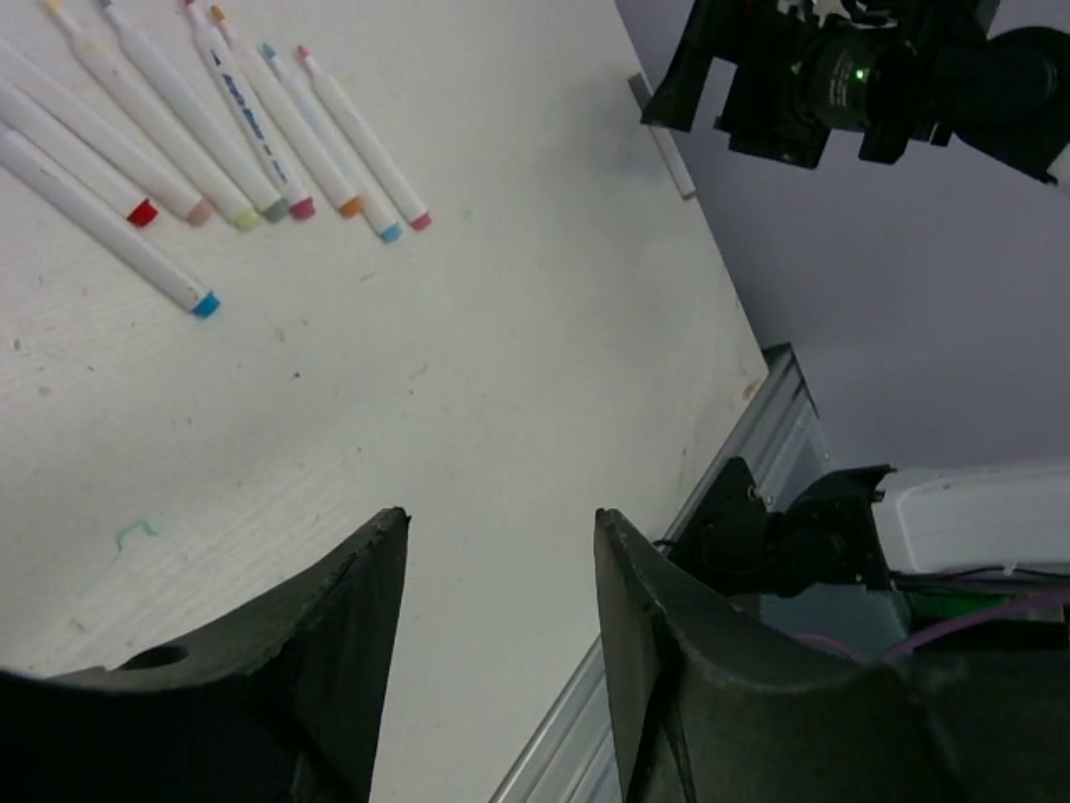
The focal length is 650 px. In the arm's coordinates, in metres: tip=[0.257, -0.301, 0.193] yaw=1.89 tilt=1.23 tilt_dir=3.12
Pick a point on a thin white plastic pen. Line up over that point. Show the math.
Thin white plastic pen: pixel (109, 71)
Going straight down, the gripper lands at: (222, 540)
Gap right in the picture ≈ -0.071 m
Gap up in the picture ≈ 0.190 m
Picture right, in the arm's axes = (cos(yaw), sin(yaw)) = (cos(1.89), sin(1.89)) = (-0.314, 0.949)
Picture up, in the arm's axes = (-sin(yaw), cos(yaw)) = (-0.949, -0.314)
Move = gap right × picture right + gap up × picture up = -0.071 × (-0.314, 0.949) + 0.190 × (-0.949, -0.314) = (-0.158, -0.127) m
New position = tip + move = (0.257, -0.301) + (-0.158, -0.127) = (0.099, -0.428) m
Distance to move = √((-0.158)² + (-0.127)²) = 0.203 m
Lined up before moving (within 0.02 m)? 0.203 ≥ 0.02, so no
